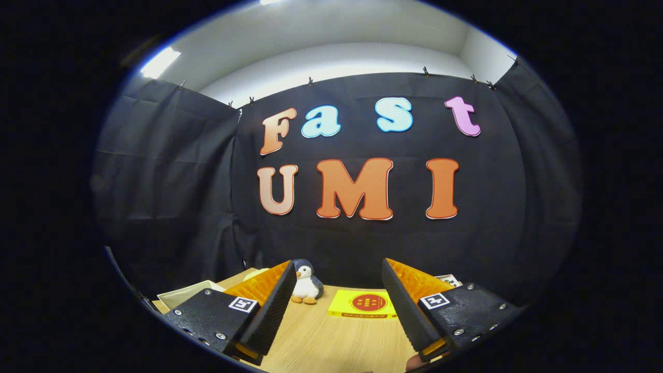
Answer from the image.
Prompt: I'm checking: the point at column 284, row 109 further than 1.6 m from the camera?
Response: no

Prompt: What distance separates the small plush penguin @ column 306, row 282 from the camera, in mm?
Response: ~545 mm

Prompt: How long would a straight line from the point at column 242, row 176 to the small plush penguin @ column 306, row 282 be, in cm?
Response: ~90.2 cm

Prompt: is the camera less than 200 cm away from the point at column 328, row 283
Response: yes

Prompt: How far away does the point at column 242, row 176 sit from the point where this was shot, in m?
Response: ~1.049 m

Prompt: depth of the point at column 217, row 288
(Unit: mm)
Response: ~321 mm

